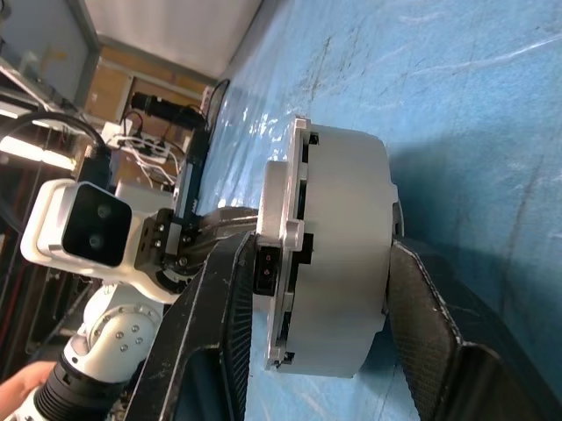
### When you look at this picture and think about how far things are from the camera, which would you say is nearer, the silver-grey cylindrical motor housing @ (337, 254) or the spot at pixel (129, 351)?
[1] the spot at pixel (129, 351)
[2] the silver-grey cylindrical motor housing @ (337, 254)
[2] the silver-grey cylindrical motor housing @ (337, 254)

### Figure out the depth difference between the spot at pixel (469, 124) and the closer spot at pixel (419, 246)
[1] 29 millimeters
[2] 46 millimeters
[1] 29 millimeters

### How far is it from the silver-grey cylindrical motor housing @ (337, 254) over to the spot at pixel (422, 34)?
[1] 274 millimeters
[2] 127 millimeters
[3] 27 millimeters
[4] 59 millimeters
[2] 127 millimeters

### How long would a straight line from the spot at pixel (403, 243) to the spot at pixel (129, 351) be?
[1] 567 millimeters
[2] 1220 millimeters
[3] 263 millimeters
[3] 263 millimeters

